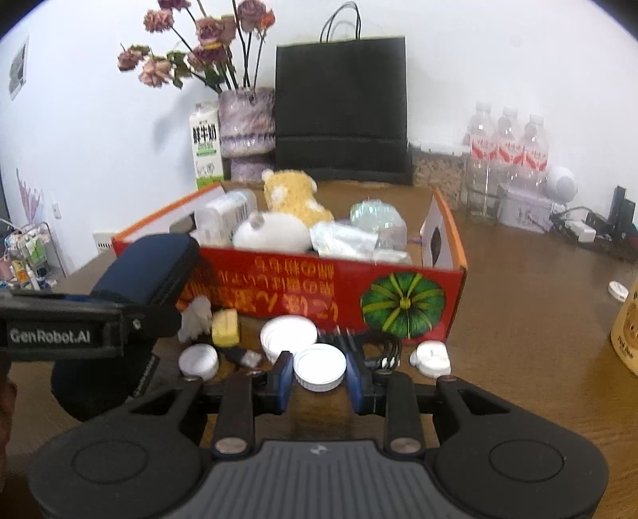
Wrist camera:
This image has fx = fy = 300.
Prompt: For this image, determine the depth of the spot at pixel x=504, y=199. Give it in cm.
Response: ~43.7 cm

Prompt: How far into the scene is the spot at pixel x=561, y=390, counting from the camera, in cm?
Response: ~16.2 cm

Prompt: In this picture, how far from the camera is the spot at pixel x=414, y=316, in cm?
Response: ~20.2 cm

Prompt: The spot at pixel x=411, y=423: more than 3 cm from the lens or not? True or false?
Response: True

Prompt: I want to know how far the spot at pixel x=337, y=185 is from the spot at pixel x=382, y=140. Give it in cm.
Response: ~17.3 cm

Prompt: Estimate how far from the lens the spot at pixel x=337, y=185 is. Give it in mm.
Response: ~387 mm

